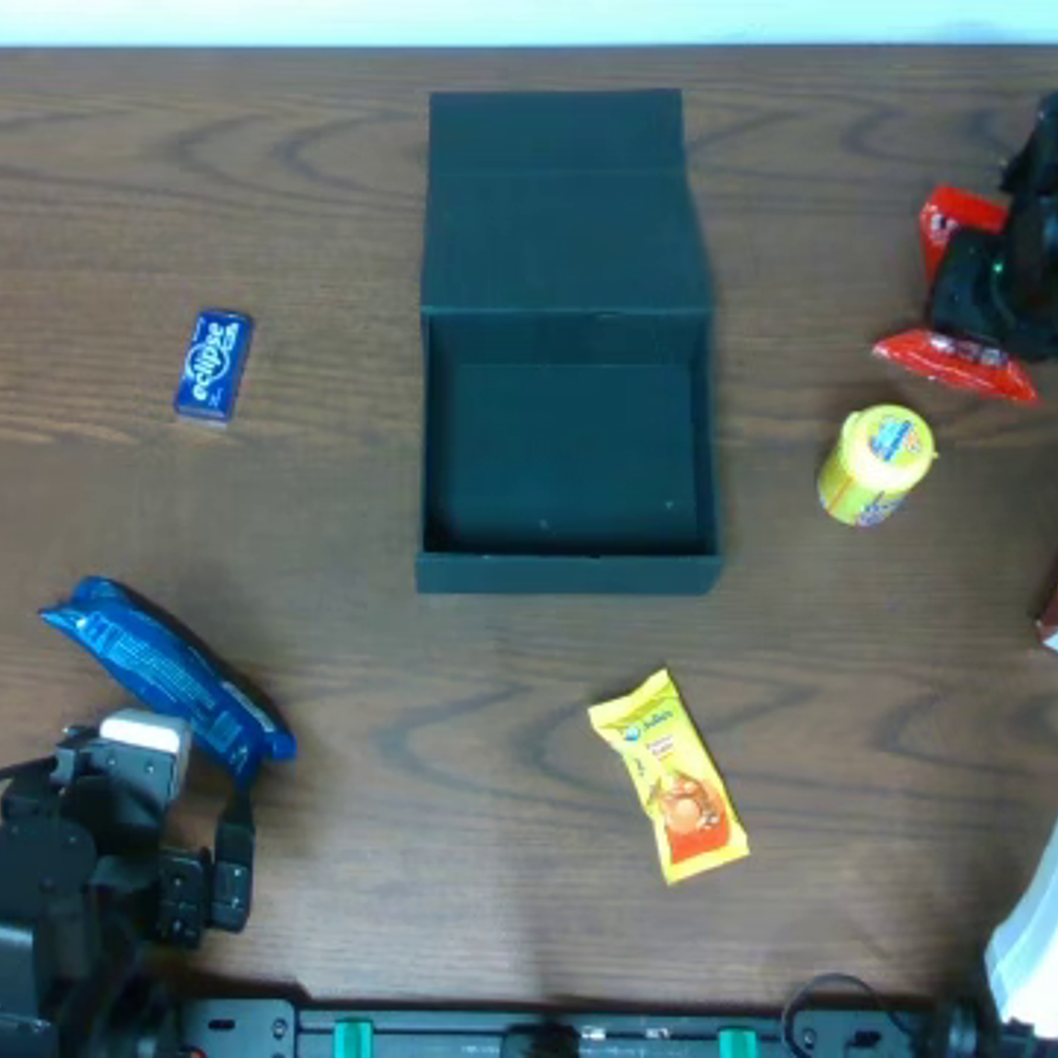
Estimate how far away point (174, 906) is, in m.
0.709
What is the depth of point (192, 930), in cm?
71.5
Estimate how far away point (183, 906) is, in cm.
70.8
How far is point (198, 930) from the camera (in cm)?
71.5
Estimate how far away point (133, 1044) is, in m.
0.690
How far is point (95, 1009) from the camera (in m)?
0.634
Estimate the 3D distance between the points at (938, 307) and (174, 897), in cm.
59.4
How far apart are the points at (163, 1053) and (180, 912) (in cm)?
8.1
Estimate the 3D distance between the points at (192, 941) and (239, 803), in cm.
7.7
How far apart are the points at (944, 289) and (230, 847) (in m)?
0.566
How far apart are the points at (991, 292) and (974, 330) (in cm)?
3.8
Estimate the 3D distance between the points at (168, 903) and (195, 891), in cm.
1.9
